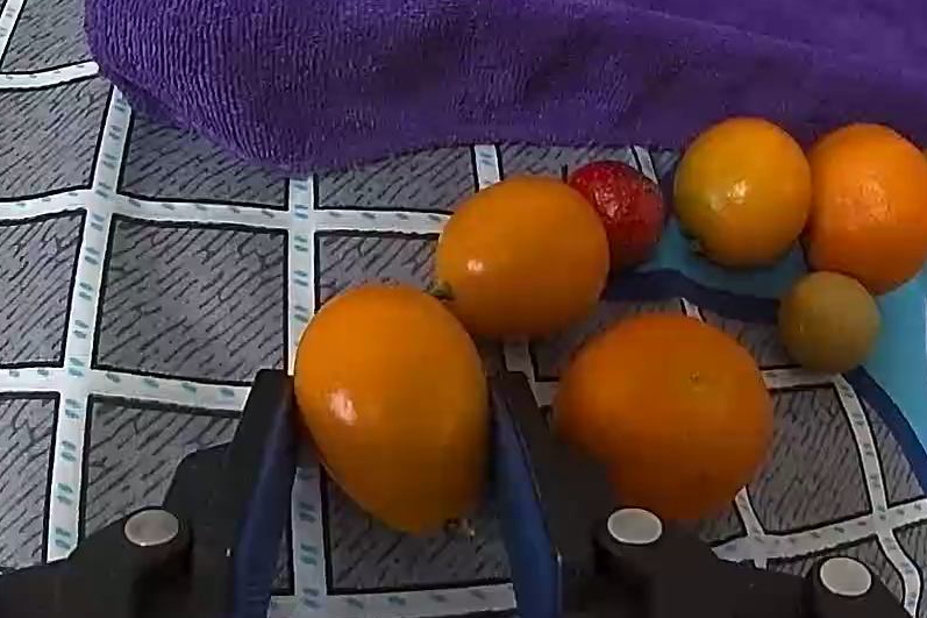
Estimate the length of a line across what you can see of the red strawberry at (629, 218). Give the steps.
Physical span ≈ 2.2 cm
Opposite edges: (599, 161), (648, 253)
Span in the image = √((648 - 599)² + (253 - 161)²) = 104 px
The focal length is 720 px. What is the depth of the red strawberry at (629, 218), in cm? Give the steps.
Depth = focal length · physical span / span in the image = 720 · 2.2 / 104 = 15.2 cm
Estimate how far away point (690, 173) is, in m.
0.15
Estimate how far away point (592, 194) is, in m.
0.14
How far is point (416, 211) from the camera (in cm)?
15.4
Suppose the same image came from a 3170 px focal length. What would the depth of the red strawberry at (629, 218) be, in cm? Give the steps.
Depth = focal length · physical span / span in the image = 3170 · 2.2 / 104 = 67.1 cm
